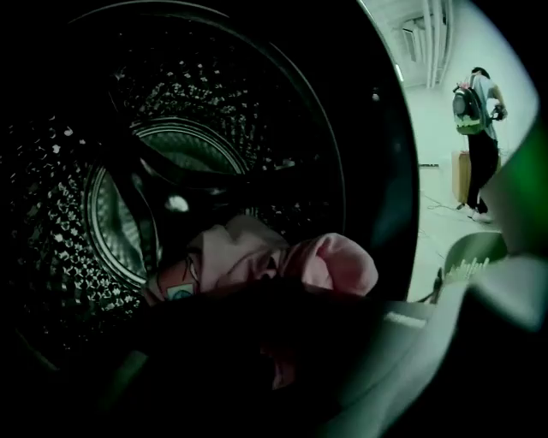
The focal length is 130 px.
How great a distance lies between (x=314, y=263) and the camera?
0.381 feet

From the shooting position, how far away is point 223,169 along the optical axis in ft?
1.395

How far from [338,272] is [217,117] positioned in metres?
0.436

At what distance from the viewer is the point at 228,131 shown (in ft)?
1.103

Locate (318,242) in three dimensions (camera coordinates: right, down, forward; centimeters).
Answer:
(4.3, 2.4, 11.7)

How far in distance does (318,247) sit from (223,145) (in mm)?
451

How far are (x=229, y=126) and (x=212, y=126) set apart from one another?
69mm

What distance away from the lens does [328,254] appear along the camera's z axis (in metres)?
0.120

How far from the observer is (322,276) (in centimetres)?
11.4

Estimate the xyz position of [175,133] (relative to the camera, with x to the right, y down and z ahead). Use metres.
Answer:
(-0.297, -0.256, 0.298)

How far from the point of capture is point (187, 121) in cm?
29.7

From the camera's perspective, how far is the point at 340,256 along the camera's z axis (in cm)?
11.7

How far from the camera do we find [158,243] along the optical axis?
0.947 ft

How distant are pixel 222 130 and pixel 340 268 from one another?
450 mm

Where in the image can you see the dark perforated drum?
(111,197)
